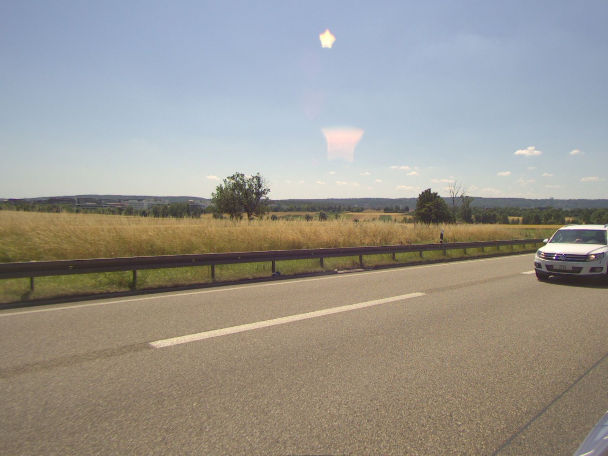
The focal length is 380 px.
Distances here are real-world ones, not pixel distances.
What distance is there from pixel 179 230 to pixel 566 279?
1226 cm

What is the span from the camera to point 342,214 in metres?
20.1

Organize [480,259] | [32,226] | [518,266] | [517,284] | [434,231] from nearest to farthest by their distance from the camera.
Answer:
[517,284], [32,226], [518,266], [480,259], [434,231]

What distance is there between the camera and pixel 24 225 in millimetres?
12329

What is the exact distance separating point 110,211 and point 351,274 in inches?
415

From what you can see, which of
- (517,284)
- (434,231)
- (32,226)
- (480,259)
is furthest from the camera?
(434,231)

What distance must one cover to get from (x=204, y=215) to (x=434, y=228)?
17546 mm

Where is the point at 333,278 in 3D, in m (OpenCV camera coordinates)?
(0.85, 1.42, 10.97)

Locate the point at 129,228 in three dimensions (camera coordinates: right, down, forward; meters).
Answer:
(-5.72, 0.00, 12.55)

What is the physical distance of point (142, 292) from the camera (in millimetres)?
8695

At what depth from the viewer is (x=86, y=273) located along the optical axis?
867 cm

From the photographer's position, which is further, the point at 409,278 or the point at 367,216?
the point at 367,216

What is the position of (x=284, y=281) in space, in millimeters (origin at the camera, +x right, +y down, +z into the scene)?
(-537, 1417, 10539)

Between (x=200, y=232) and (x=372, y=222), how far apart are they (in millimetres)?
11998

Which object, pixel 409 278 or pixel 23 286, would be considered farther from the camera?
pixel 409 278

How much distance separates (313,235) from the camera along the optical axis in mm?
17848

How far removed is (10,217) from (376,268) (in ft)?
39.3

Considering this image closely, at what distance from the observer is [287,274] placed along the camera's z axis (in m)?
11.3

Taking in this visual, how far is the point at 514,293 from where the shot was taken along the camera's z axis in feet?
27.7

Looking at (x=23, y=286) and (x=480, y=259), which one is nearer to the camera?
(x=23, y=286)

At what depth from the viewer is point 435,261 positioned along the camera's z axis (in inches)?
637

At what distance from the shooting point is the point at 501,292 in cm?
860

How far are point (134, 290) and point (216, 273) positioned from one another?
2.49m
